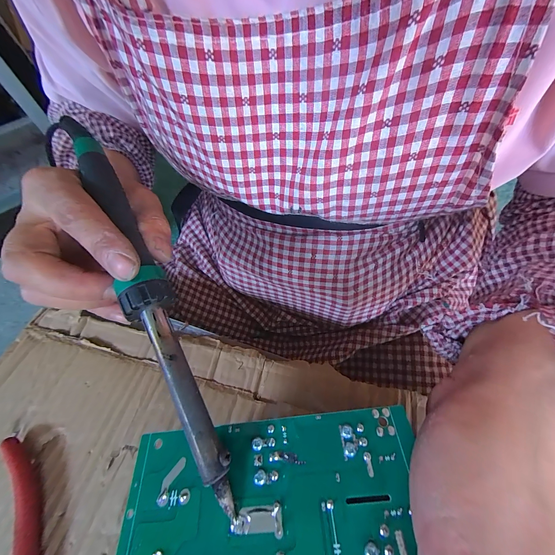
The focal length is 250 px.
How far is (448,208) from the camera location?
17.3cm

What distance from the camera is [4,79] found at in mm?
580

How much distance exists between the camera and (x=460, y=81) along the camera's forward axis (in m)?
0.117

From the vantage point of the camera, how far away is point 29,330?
0.210 m

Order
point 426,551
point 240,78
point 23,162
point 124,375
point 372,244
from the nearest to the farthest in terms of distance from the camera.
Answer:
1. point 426,551
2. point 240,78
3. point 124,375
4. point 372,244
5. point 23,162

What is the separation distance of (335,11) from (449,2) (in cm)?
4.7

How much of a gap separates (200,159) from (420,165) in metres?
0.142

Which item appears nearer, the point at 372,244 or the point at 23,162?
the point at 372,244

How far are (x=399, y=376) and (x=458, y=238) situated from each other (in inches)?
6.60

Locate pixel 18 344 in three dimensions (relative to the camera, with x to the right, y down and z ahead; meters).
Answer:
(-0.208, 0.053, 0.201)

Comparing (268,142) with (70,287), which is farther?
(268,142)

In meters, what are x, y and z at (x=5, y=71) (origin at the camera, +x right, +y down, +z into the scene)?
(-0.627, -0.474, 0.576)

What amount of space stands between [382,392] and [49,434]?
0.773 feet

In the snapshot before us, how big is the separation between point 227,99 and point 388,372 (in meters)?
0.291

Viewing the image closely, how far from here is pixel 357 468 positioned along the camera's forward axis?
0.347 feet

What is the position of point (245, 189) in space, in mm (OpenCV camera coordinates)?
(-24, -66, 187)

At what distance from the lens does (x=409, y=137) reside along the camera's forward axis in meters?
0.136

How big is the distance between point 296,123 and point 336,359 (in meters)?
0.239

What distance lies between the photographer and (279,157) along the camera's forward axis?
6.77 inches

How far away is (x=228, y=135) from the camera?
0.520 ft

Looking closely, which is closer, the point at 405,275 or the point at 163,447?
the point at 163,447

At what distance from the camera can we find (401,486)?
3.95 inches

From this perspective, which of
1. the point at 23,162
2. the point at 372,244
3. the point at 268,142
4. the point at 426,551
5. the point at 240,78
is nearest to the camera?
the point at 426,551
